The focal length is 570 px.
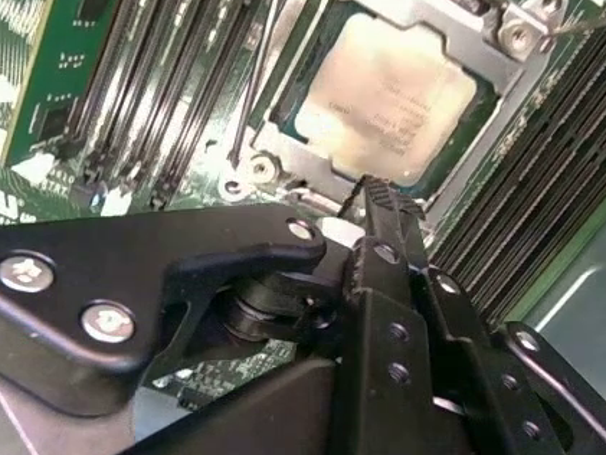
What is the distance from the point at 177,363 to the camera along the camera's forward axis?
0.098 metres

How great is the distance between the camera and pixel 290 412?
0.243 feet

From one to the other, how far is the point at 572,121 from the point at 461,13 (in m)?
0.051

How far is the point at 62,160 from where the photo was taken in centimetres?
17.3

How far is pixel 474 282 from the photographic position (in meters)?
0.200

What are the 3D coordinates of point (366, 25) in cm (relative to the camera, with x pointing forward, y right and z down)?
(15.6, 1.7, -5.5)

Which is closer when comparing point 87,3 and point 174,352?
point 174,352

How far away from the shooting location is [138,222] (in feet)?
0.301

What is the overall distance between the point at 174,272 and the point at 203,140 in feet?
0.324

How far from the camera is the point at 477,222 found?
190mm

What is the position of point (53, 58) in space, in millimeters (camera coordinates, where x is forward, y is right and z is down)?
(143, -60, -41)

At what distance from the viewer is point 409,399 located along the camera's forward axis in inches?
3.00

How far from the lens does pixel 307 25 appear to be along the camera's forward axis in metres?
0.162

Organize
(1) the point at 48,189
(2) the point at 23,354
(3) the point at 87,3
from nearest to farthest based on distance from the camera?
(2) the point at 23,354
(3) the point at 87,3
(1) the point at 48,189

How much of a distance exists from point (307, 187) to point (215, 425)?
120 millimetres

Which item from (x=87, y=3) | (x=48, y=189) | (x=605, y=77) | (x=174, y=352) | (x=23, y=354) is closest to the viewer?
(x=23, y=354)

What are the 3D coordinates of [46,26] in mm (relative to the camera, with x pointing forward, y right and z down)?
(134, -58, -45)

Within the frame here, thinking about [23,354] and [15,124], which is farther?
[15,124]

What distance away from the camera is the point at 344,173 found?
17.7 cm

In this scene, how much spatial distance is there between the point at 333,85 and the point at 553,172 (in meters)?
0.078

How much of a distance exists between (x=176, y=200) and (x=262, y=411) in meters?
0.126

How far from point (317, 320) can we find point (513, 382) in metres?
0.039
